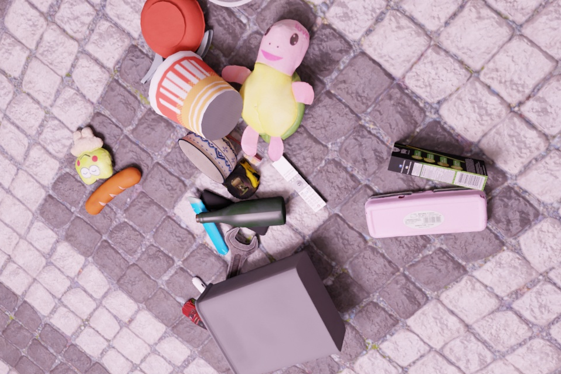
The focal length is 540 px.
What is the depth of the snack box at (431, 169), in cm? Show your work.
Edges: (390, 157), (487, 177)
Actual size across the line of sight ≈ 16.2 cm
Apparent size = √((487 − 390)² + (177 − 157)²) = 99 px
Distance = focal length × actual size / apparent size = 540 × 16.2 / 99 = 88.4 cm
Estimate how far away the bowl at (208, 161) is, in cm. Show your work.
Edges: (187, 133), (233, 169)
Actual size across the line of sight ≈ 10.8 cm
Apparent size = √((233 − 187)² + (169 − 133)²) = 58 px
Distance = focal length × actual size / apparent size = 540 × 10.8 / 58 = 100.6 cm
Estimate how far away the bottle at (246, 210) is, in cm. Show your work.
Edges: (196, 219), (285, 210)
Actual size across the line of sight ≈ 17.4 cm
Apparent size = √((285 − 196)² + (219 − 210)²) = 89 px
Distance = focal length × actual size / apparent size = 540 × 17.4 / 89 = 105.6 cm
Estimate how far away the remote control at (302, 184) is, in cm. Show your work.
Edges: (277, 160), (321, 209)
Actual size across the line of sight ≈ 12.3 cm
Apparent size = √((321 − 277)² + (209 − 160)²) = 66 px
Distance = focal length × actual size / apparent size = 540 × 12.3 / 66 = 100.6 cm
